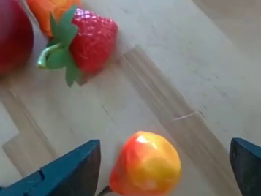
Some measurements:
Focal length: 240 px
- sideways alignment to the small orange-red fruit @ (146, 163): left: 1.1 centimeters
